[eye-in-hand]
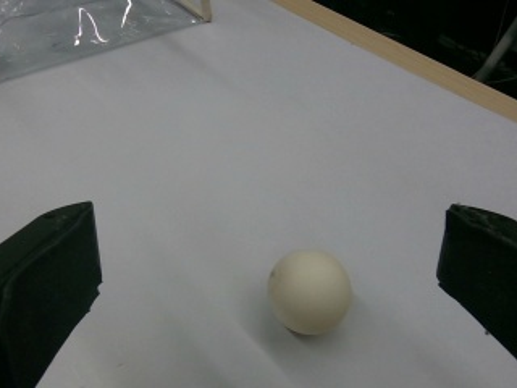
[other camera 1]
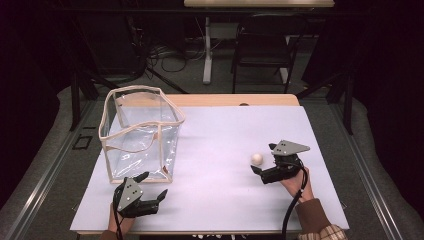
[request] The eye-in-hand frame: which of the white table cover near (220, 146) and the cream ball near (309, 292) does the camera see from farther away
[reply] the white table cover
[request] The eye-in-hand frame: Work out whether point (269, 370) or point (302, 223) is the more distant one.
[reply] point (302, 223)
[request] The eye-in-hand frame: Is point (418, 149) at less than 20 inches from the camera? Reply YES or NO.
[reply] YES
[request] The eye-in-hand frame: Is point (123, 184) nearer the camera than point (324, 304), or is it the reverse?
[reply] point (324, 304)
